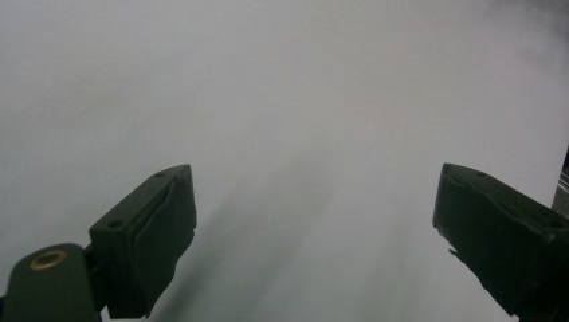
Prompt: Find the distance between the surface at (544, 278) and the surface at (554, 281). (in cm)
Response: 0.2

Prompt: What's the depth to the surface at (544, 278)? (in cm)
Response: 6.1

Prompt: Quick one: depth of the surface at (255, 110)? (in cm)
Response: 16.2

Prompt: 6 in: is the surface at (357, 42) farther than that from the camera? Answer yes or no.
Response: yes

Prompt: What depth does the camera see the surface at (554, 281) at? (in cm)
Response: 6.0

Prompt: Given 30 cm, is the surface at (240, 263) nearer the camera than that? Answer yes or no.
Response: yes

